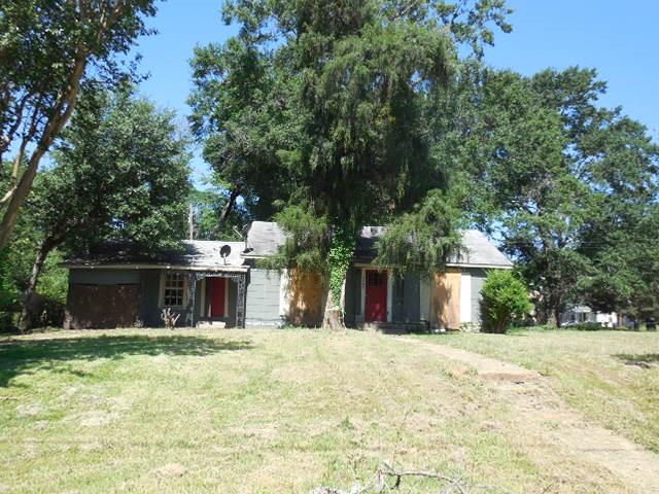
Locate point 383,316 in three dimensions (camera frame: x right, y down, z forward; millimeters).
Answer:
(2206, 2836, 22719)

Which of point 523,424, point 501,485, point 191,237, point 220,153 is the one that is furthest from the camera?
point 191,237

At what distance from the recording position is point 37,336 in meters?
18.1

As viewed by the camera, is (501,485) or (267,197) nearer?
(501,485)

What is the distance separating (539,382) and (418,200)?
10528 millimetres

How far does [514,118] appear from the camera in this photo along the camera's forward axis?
113ft

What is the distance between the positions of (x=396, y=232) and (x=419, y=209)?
4.49ft

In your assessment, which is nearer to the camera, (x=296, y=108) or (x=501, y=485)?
(x=501, y=485)

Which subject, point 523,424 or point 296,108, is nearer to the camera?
point 523,424

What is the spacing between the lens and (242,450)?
653 centimetres

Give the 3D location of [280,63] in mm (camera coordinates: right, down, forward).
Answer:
(-2166, -8140, 24656)

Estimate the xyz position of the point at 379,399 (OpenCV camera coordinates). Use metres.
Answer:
(0.79, 2.42, 8.80)

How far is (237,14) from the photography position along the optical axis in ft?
89.8

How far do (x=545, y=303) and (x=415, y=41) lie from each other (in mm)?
22033

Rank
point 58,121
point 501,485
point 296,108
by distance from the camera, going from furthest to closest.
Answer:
point 296,108
point 58,121
point 501,485

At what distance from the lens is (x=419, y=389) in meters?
9.45

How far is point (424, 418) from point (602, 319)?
70.8 meters

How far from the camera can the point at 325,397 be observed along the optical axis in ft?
28.9

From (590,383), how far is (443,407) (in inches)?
147

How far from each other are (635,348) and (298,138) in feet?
56.0

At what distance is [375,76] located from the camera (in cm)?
1873

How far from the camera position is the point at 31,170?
40.4 feet

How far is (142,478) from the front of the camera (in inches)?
219
